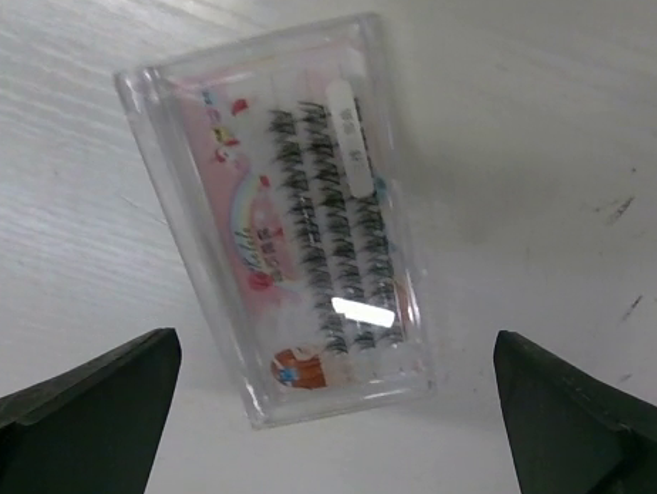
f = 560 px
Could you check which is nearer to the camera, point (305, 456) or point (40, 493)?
point (40, 493)
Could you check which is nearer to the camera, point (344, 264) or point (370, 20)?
point (370, 20)
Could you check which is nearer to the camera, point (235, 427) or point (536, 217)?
point (536, 217)
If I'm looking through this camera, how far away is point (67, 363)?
18.6 cm
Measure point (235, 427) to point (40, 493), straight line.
11.6 cm
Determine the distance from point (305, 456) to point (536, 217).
11.8 cm
